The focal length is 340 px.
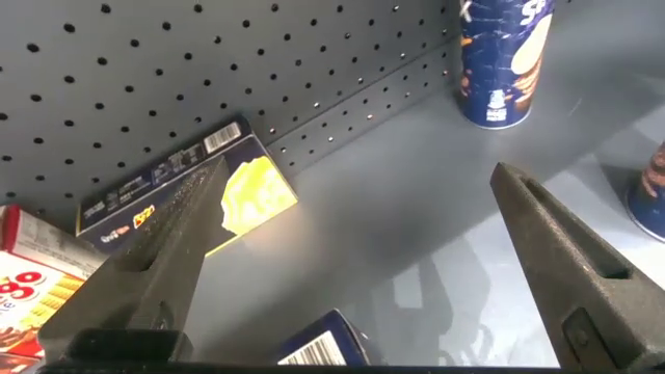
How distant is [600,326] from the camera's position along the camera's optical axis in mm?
70

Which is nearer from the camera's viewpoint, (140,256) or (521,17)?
(140,256)

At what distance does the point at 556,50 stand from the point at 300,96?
0.974ft

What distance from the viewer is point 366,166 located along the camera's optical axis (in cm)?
36.1

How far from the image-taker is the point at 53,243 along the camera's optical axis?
0.882ft

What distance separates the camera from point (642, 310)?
2.61 inches

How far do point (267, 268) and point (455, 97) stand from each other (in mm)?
274

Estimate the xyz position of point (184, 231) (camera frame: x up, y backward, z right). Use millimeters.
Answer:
(-10, -88, -38)

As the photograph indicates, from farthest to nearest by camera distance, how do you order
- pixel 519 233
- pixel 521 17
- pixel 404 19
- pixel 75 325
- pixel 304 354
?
pixel 404 19, pixel 521 17, pixel 304 354, pixel 519 233, pixel 75 325

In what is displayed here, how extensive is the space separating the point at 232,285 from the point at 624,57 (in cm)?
46.3

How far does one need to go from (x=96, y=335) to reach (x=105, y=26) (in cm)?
23.1

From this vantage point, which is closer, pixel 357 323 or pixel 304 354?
pixel 304 354

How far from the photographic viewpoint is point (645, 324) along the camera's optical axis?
6.4 centimetres

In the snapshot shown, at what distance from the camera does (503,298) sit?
257mm

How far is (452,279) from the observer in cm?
27.4

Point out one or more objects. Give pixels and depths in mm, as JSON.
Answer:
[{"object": "back can", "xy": [503, 62], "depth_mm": 280}]

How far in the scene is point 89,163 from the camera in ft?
0.89

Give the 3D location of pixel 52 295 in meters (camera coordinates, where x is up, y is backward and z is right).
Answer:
(-0.084, -0.273, -0.226)
